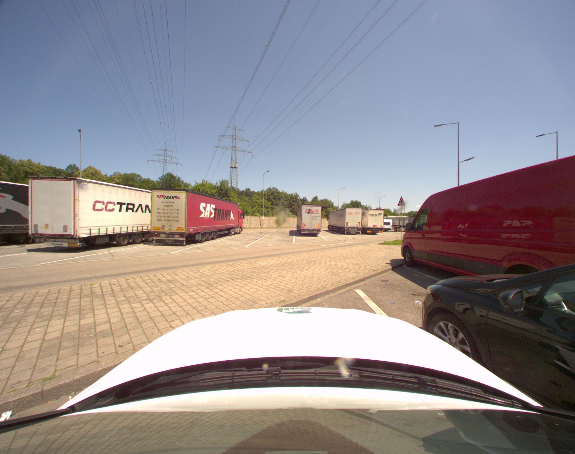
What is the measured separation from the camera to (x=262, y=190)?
56.8m

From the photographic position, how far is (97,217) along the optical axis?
12.6 meters

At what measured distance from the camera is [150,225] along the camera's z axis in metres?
17.2

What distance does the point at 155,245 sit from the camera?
15.7 metres

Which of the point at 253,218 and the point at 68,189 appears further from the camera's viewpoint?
the point at 253,218

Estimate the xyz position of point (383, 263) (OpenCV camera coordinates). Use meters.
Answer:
(3.46, 1.40, 8.07)

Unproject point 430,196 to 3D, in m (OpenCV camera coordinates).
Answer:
(4.38, -0.92, 6.80)

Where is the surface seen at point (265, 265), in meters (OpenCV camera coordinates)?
(-0.91, 1.36, 7.51)

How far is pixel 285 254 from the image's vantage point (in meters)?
11.1

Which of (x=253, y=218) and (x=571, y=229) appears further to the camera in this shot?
(x=253, y=218)

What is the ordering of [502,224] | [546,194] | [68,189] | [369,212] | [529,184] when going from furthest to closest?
[369,212], [68,189], [502,224], [529,184], [546,194]

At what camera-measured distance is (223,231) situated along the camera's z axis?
24.2 meters

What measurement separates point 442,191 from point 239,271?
6.37m

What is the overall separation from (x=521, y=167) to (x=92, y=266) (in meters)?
13.0

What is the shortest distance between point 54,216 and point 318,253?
1406 cm

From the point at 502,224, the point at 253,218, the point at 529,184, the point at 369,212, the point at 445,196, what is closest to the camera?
the point at 529,184

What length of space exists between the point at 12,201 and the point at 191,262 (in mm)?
14738

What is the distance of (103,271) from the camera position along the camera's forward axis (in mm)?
7125

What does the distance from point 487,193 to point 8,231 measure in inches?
932

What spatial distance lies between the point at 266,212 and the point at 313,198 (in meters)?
23.5

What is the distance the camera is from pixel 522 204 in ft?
12.4

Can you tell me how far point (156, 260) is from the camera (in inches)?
381

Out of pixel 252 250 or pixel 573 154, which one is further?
pixel 252 250
